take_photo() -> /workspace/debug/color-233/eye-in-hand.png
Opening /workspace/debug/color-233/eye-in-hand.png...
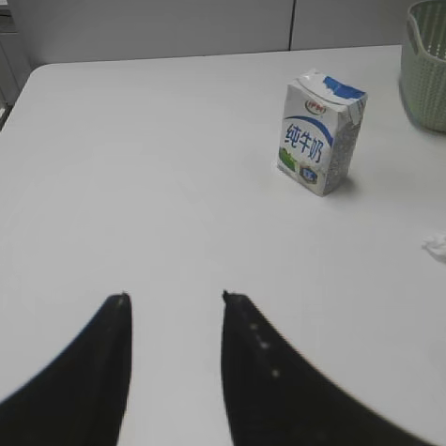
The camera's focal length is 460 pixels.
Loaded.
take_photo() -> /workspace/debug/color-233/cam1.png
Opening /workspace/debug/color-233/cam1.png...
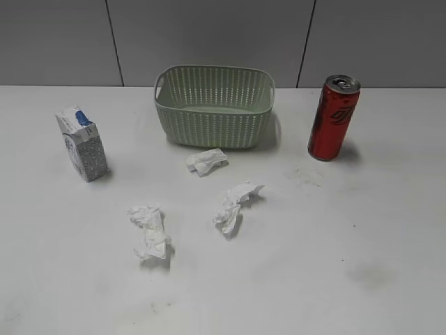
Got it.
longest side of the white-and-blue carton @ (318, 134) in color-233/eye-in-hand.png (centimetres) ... 10.7
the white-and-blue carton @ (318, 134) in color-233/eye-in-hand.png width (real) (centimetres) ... 7.0
